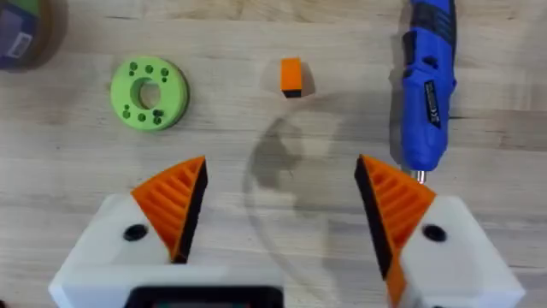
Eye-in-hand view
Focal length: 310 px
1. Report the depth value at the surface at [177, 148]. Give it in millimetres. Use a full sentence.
The distance from the camera to the surface at [177, 148] is 393 millimeters.
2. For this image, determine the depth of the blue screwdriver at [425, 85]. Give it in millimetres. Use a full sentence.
The blue screwdriver at [425, 85] is at a depth of 325 millimeters.
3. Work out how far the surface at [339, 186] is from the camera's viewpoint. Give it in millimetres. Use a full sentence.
The range from the camera to the surface at [339, 186] is 381 millimeters.
